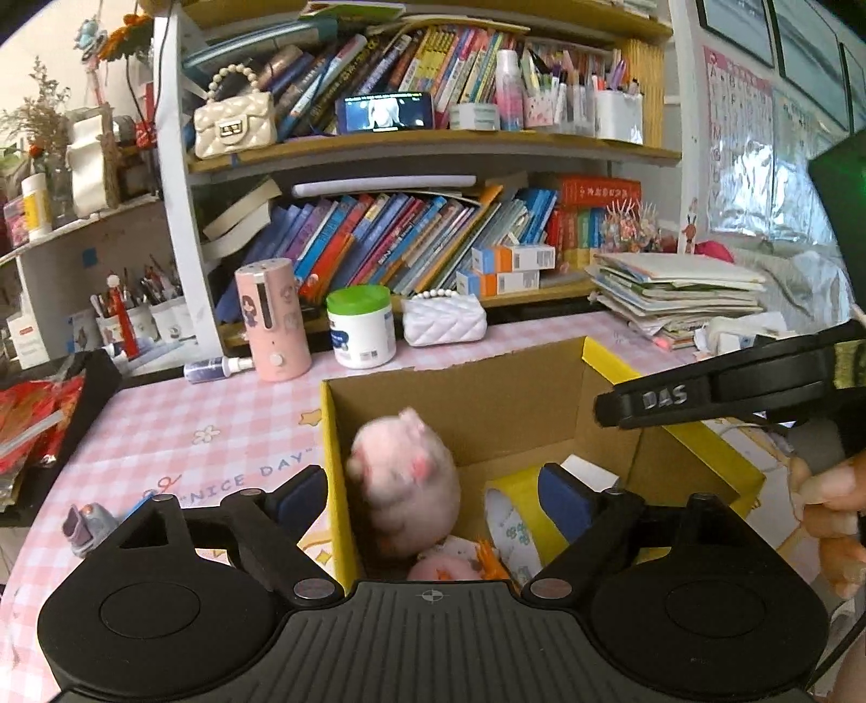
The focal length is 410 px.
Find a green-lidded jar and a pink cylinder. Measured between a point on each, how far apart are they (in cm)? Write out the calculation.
Green-lidded jar: pixel (361, 327), depth ≈ 53.2 cm
Pink cylinder: pixel (274, 324), depth ≈ 50.6 cm
Gap in the image plane ≈ 11.6 cm
Depth gap = 53.2 - 50.6 = 2.6 cm
Distance = sqrt(gap in the image plane^2 + depth gap^2) = sqrt(11.6^2 + 2.6^2) = 11.9 cm
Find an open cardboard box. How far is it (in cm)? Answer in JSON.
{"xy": [477, 367], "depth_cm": 33.3}
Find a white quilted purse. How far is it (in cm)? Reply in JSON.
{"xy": [444, 320], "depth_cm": 59.0}
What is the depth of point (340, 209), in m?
0.623
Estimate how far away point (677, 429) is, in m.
0.246
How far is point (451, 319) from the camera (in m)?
0.591
